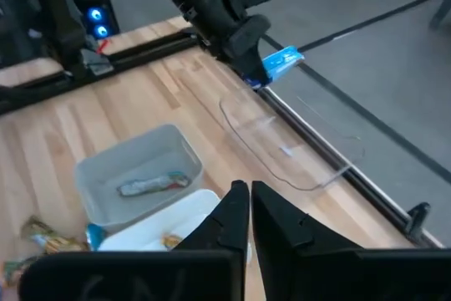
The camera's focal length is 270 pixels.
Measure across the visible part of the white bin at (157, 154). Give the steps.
Physical size ≈ 20.1 cm
Opposite edges: (83, 204), (192, 149)
Apparent size = √((192 − 83)² + (204 − 149)²) = 122 px
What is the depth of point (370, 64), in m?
2.212
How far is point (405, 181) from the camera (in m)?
1.561
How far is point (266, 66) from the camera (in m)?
0.406
